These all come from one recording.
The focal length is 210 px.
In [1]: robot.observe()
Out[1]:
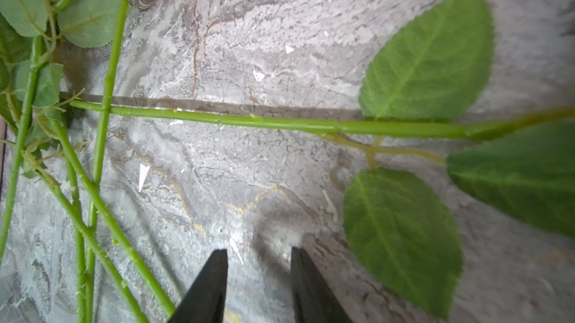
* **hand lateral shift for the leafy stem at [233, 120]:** 1.5 cm left.
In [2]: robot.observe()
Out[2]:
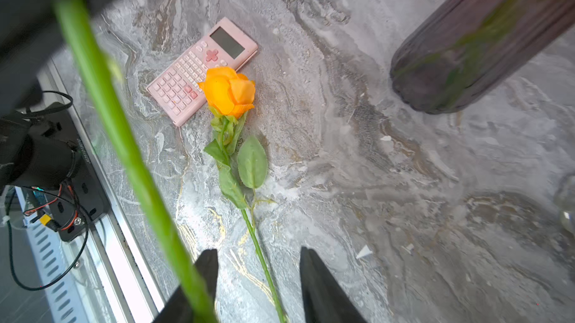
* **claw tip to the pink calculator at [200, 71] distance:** 27.7 cm.
